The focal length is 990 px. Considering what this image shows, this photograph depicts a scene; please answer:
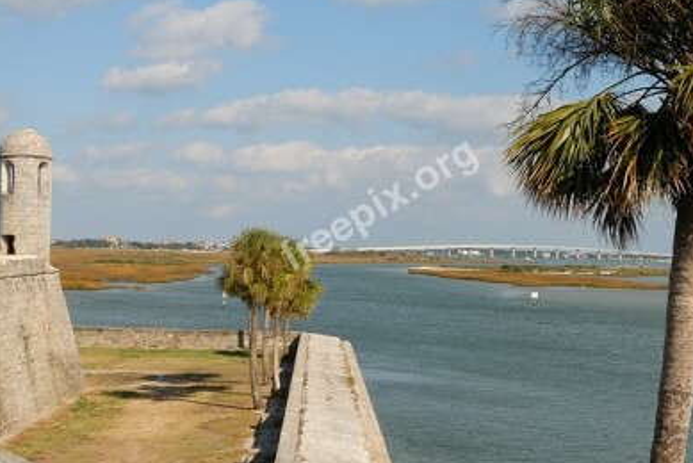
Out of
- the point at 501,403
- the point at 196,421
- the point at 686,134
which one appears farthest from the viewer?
the point at 501,403

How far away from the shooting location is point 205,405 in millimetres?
32975

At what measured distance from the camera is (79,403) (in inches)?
1301

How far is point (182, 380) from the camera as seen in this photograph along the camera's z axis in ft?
127

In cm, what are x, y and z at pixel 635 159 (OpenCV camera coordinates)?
(236, -59, 794)

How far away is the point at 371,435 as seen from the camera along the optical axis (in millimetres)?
27994

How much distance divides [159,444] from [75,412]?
20.3 feet

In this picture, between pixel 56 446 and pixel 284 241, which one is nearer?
pixel 56 446

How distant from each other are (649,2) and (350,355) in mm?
38342

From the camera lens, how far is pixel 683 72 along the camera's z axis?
7946 mm

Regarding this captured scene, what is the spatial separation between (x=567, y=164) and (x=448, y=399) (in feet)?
116

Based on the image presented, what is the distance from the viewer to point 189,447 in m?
25.8

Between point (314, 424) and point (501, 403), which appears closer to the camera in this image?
point (314, 424)

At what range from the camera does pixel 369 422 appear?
99.0 ft

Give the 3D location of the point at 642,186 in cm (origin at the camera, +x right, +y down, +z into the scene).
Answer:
(250, -38, 818)

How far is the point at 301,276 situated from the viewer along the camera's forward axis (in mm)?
36414

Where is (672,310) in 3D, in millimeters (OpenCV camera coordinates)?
(2849, 692, 8417)

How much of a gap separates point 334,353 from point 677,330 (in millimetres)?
37464

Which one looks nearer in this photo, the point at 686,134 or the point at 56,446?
the point at 686,134

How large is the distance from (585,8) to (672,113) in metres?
1.19

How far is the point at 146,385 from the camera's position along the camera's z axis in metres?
37.2

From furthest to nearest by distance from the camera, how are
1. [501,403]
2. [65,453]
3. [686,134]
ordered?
[501,403] > [65,453] > [686,134]

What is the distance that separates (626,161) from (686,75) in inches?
33.1
